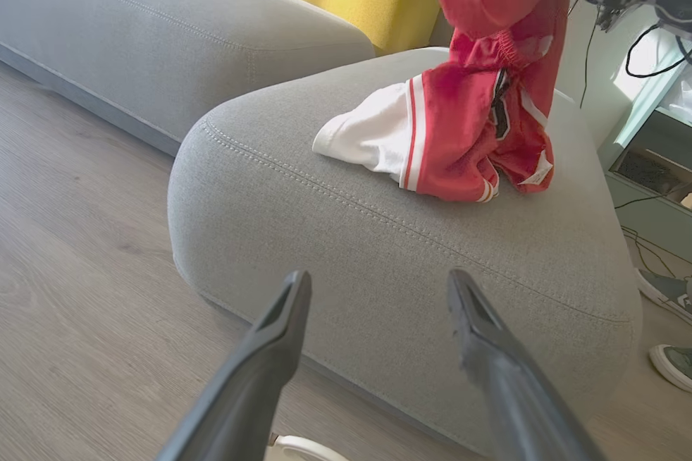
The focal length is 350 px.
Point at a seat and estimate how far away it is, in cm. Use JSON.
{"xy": [306, 180], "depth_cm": 34.2}
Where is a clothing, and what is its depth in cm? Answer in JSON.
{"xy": [460, 130], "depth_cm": 33.2}
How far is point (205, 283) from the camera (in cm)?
43.9
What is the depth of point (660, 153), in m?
1.202
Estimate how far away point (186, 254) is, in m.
0.429
